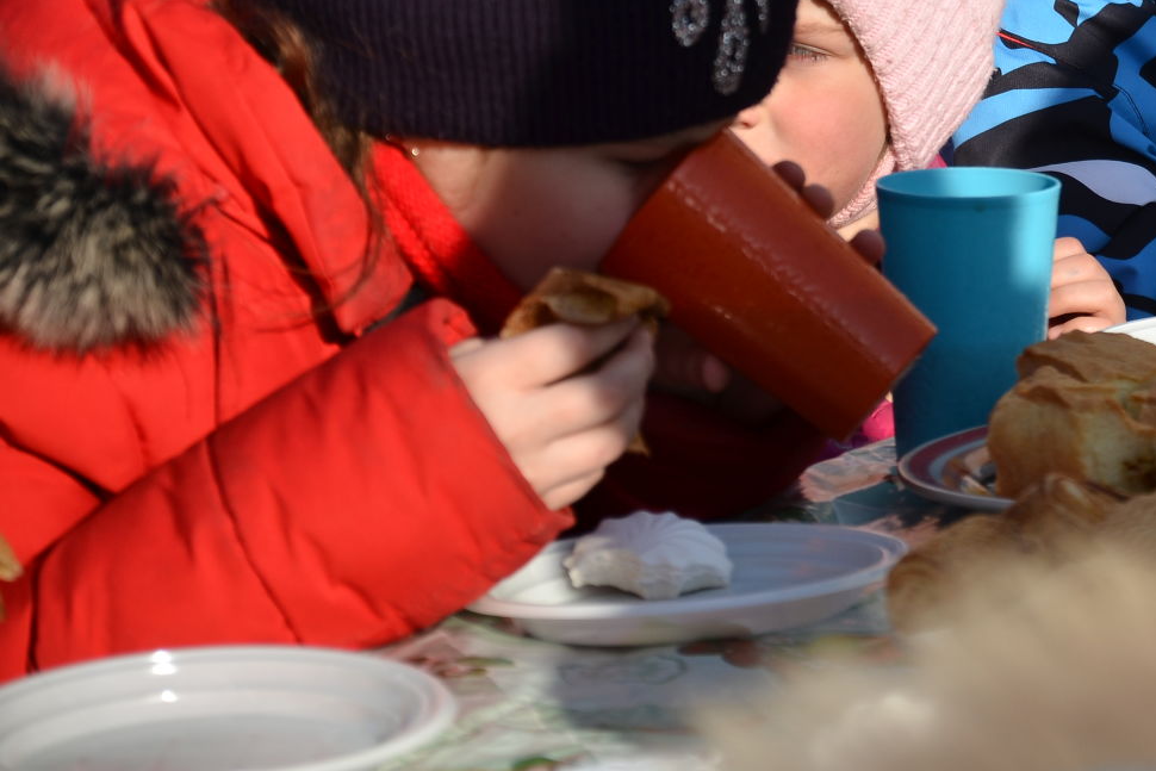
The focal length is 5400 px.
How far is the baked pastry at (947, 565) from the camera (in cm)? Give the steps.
Endpoints: (887, 613), (1013, 525)
Actual size ≈ 5.8 cm
Size in the image = √((1013 − 887)² + (613 − 525)²) = 154 px
Distance = focal length × actual size ÷ size in the image = 5400 × 5.8 ÷ 154 = 203.4 cm
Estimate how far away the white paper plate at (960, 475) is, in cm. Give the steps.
Endpoints: (897, 479), (989, 449)
Actual size ≈ 4.0 cm
Size in the image = √((989 − 897)² + (479 − 449)²) = 97 px
Distance = focal length × actual size ÷ size in the image = 5400 × 4.0 ÷ 97 = 222.7 cm
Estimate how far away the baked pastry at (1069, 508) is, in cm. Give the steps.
Endpoints: (1024, 545), (1098, 488)
Actual size ≈ 3.6 cm
Size in the image = √((1098 − 1024)² + (545 − 488)²) = 93 px
Distance = focal length × actual size ÷ size in the image = 5400 × 3.6 ÷ 93 = 209.0 cm
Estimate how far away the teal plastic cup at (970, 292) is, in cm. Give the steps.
Endpoints: (963, 168), (981, 426)
Actual size ≈ 11.2 cm
Size in the image = √((981 − 963)² + (426 − 168)²) = 259 px
Distance = focal length × actual size ÷ size in the image = 5400 × 11.2 ÷ 259 = 233.5 cm
